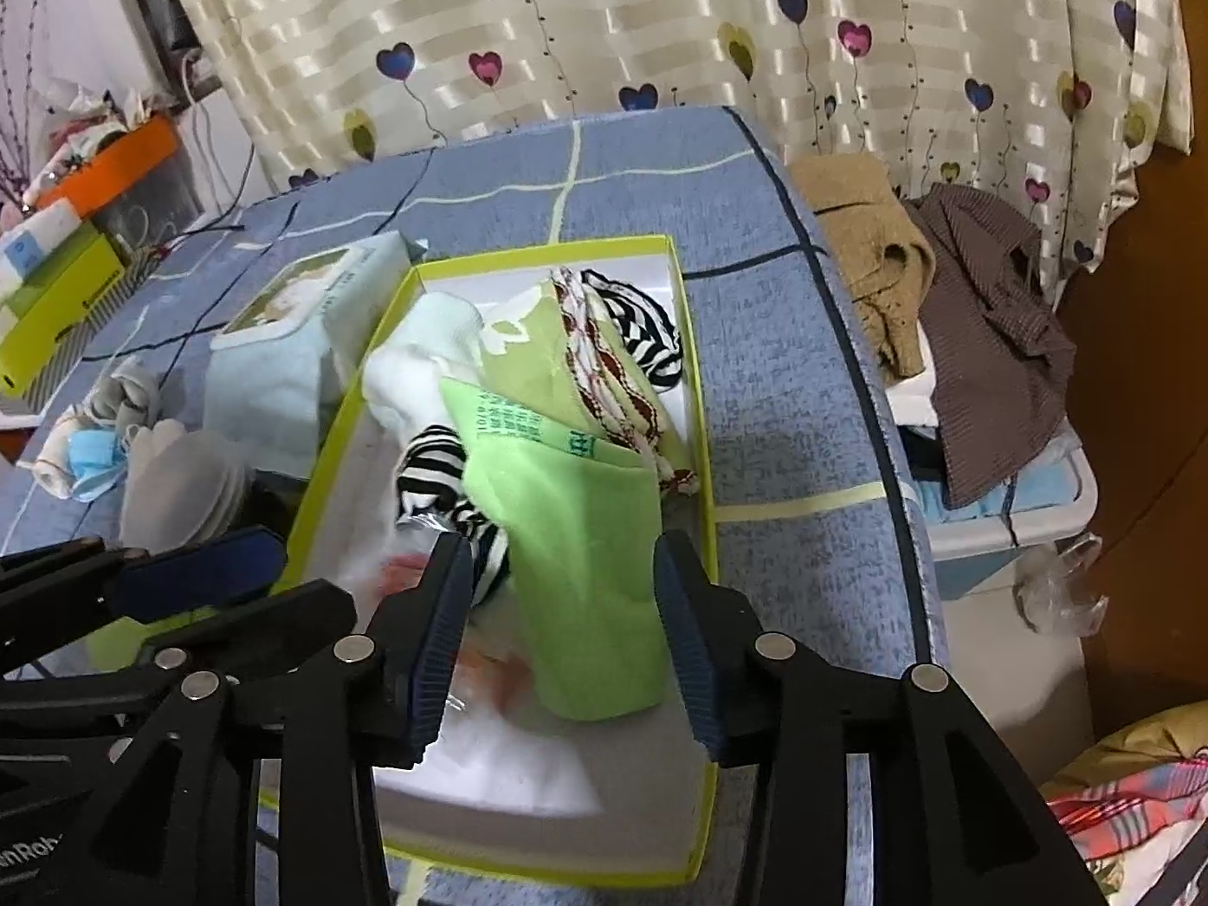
Question: How much jaw opening does the green cloth at x=577, y=505 require?
Answer: 4.7 centimeters.

